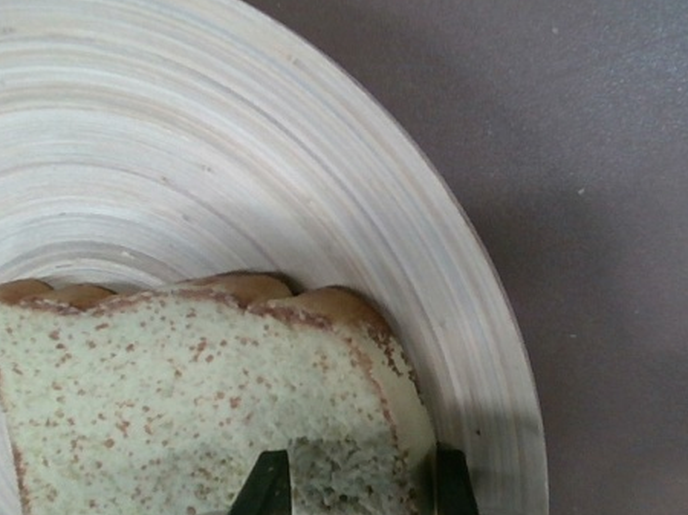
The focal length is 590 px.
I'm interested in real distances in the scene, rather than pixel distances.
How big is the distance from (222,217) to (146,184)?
2.7cm

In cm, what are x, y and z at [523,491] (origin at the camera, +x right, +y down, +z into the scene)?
(4.5, 5.9, 14.3)

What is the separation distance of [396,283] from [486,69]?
0.234ft

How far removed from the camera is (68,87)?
0.582ft

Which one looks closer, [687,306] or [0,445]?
[687,306]

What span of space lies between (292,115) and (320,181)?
0.018m

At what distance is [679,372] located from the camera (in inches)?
6.56

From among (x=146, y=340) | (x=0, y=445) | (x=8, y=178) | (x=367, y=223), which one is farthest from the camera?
(x=0, y=445)

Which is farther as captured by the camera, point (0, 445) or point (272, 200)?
point (0, 445)

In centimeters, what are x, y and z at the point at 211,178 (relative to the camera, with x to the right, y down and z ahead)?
(-3.8, -2.3, 17.4)

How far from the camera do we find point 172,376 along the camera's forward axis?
0.171m

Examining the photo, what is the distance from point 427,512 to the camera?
0.147m

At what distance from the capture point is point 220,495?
0.170 meters

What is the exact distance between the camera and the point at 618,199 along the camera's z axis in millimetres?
165

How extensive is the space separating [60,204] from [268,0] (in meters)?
0.092

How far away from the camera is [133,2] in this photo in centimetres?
15.6

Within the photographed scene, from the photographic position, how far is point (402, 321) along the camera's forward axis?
153 mm
